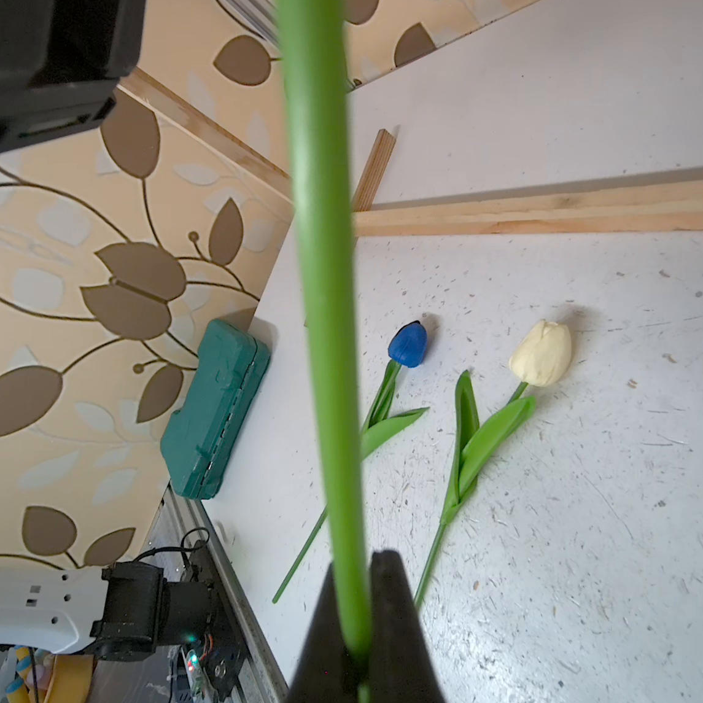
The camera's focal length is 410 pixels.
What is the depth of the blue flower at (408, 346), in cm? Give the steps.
Actual size ≈ 3.8 cm
Edges: (399, 363), (421, 325)
Size in the image = √((421 - 399)² + (363 - 325)²) = 44 px
Depth = focal length × actual size / size in the image = 410 × 3.8 / 44 = 35.4 cm
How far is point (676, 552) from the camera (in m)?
0.217
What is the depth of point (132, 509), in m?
0.766
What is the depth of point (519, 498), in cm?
28.7
